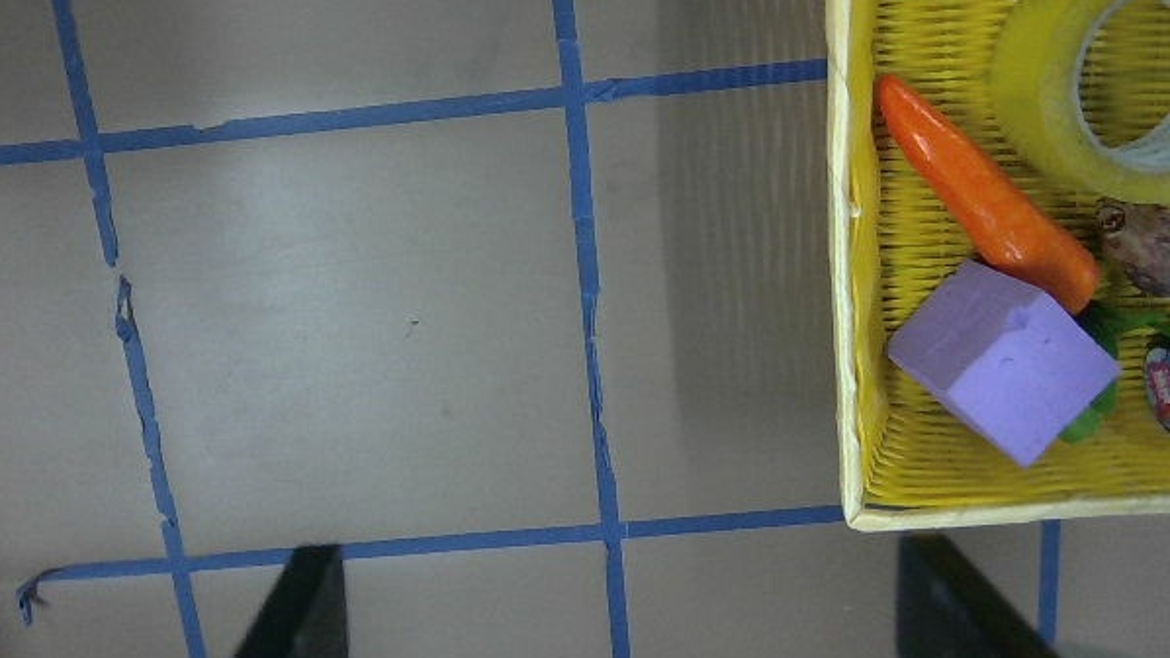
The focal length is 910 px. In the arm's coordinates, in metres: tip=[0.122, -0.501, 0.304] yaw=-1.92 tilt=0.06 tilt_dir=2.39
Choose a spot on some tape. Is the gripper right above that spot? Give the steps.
Tape: pixel (1049, 30)
Where the gripper would land: (589, 252)
Error right in the image ≈ 0.197 m
Error up in the image ≈ 0.102 m
Image right, in the arm's axes = (cos(yaw), sin(yaw)) = (cos(-1.92), sin(-1.92)) = (-0.342, -0.940)
Image up, in the arm's axes = (-sin(yaw), cos(yaw)) = (0.940, -0.342)
Move = error right × image right + error up × image up = 0.197 × (-0.342, -0.940) + 0.102 × (0.940, -0.342) = (0.029, -0.220) m
New position = tip + move = (0.122, -0.501) + (0.029, -0.220) = (0.151, -0.721) m
Length of the move = √(0.029² + (-0.220)²) = 0.222 m
Lined up (within 0.02 m)? 0.222 ≥ 0.02, so no
